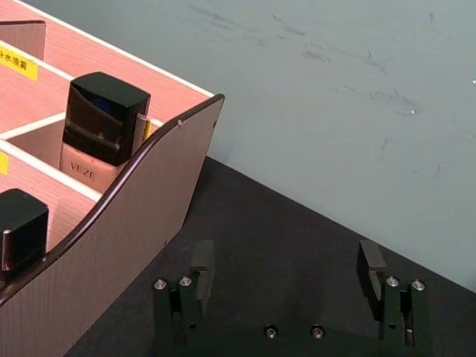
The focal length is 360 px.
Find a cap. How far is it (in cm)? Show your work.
Position in the image: (104, 128)
Endpoints: (97, 158), (112, 76)
Apparent size = sqrt((112 - 97)**2 + (158 - 76)**2) = 83 px
Physical size ~ 4.8 cm
Distance = focal length * physical size / apparent size = 360 * 4.8 / 83 = 20.8 cm
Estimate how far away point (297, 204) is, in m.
0.422
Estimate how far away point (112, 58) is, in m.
0.283
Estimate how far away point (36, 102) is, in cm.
25.3
